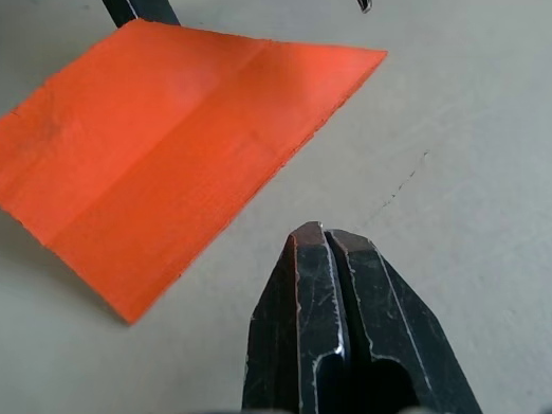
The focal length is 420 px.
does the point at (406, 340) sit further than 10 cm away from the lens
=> No.
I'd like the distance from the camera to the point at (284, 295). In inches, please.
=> Approx. 2.7 in.
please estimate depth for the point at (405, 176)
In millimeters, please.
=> Approx. 149 mm.
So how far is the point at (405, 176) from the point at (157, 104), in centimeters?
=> Approx. 9.5 cm.
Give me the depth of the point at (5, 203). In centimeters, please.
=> Approx. 14.0 cm.
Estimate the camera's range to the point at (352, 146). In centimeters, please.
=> Approx. 15.6 cm.
